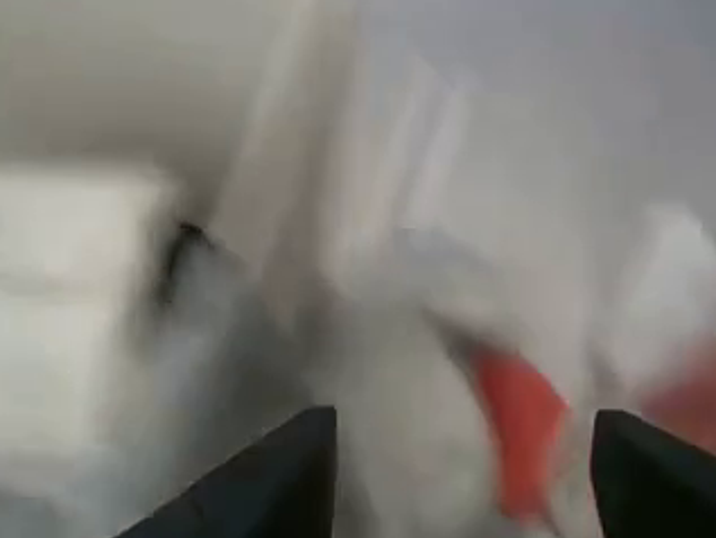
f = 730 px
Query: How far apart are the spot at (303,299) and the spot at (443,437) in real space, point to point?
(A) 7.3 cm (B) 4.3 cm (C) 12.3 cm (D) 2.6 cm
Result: C
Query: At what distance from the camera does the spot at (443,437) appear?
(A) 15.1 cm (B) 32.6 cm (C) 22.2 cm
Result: B
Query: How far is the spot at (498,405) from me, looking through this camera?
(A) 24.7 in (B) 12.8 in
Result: B
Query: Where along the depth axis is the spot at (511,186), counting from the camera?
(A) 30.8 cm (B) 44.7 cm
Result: B
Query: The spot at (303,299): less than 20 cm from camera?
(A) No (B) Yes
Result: A
